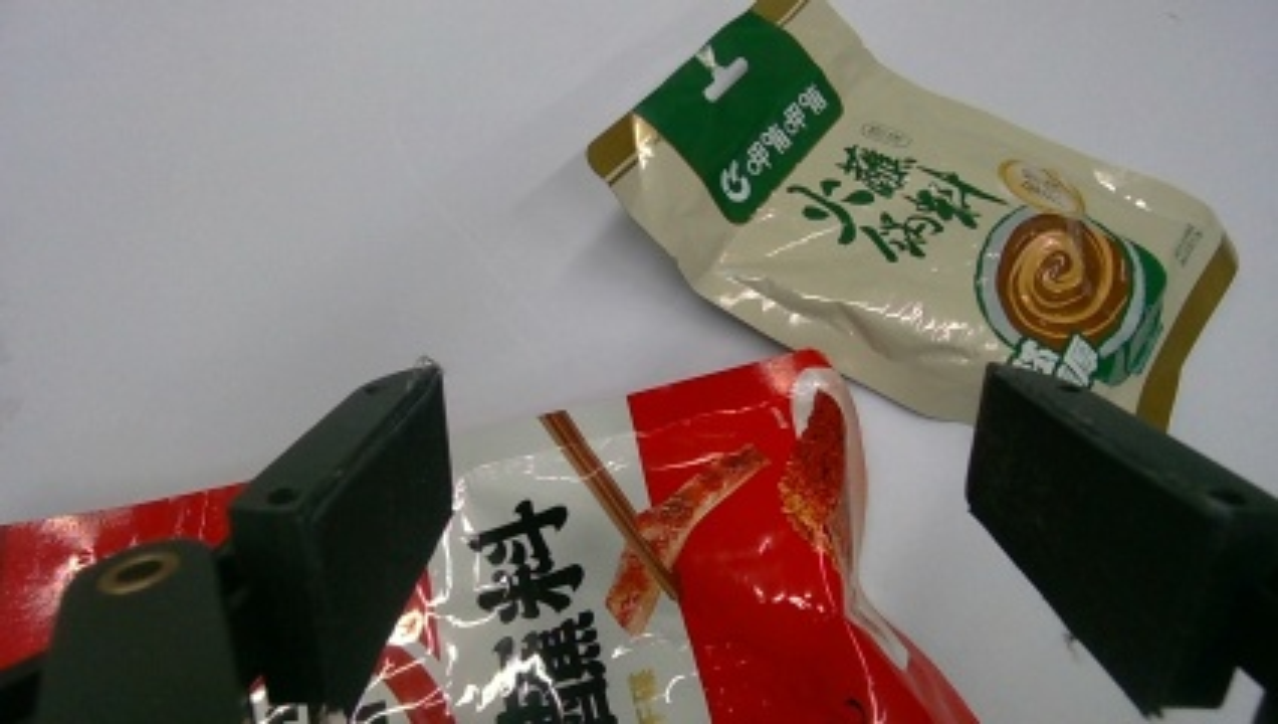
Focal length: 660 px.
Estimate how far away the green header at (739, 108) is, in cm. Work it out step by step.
Real span ≈ 4.6 cm
Opposite edges: (693, 62), (793, 162)
Span in pixels = √((793 - 693)² + (162 - 62)²) = 141 px
Distance = focal length · real span / span in pixels = 660 · 4.6 / 141 = 21.5 cm
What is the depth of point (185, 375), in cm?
19.1
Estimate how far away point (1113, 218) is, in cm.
20.6
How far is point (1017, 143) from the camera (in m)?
0.226
